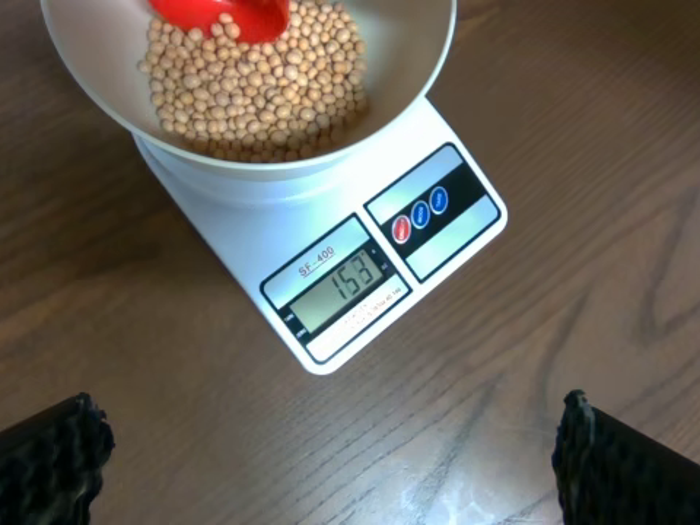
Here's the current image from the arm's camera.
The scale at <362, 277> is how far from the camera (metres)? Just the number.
0.262
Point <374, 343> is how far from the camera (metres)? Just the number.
0.275
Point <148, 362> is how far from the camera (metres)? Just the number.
0.252
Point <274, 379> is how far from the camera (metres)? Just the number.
0.262
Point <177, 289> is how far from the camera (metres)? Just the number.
0.261
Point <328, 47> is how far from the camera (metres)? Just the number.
0.253
